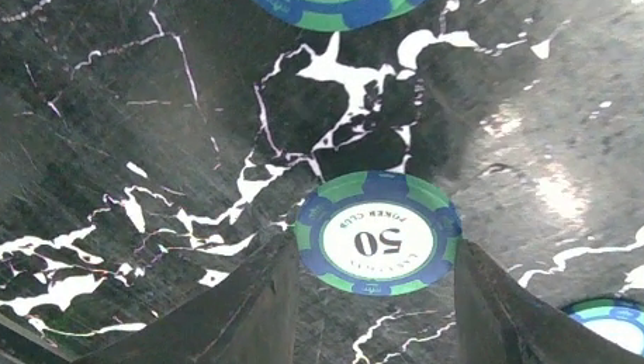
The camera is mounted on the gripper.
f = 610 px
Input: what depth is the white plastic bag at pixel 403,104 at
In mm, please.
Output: Not in this picture.
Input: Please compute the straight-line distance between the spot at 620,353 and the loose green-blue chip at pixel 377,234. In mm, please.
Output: ~68 mm.
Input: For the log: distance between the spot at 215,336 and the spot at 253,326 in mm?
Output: ~15 mm.
